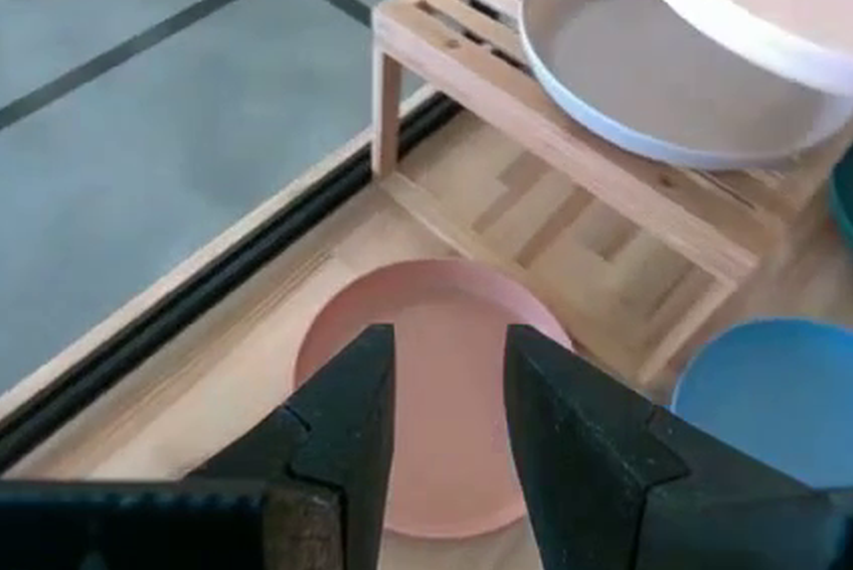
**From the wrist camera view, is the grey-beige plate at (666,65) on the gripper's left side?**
no

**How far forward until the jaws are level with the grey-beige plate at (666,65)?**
approximately 0.275 m

